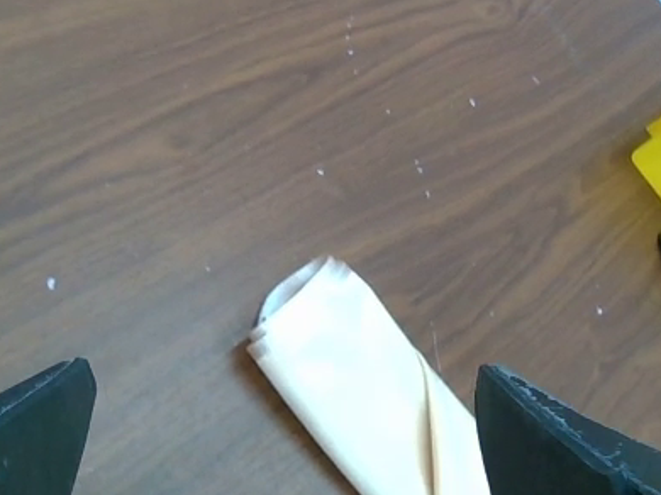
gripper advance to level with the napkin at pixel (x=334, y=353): 14 centimeters
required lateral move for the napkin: right
